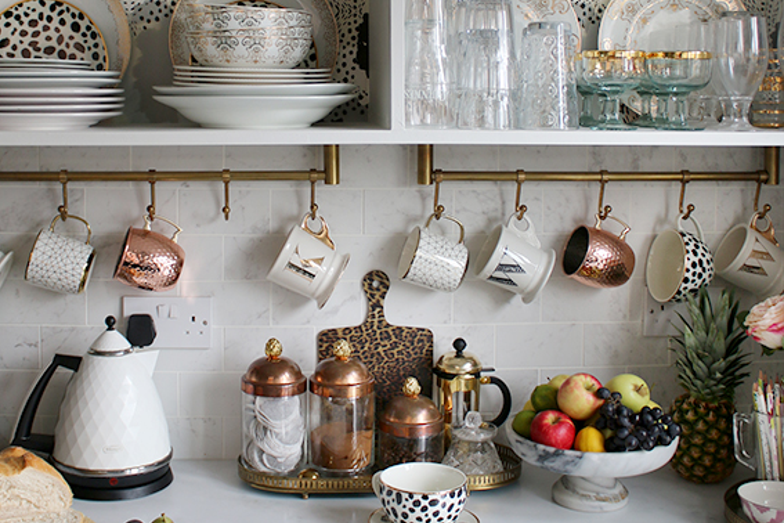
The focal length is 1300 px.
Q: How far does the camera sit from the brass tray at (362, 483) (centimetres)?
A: 194 centimetres
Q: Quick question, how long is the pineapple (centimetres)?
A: 30 centimetres
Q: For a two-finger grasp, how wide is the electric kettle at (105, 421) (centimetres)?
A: 22 centimetres
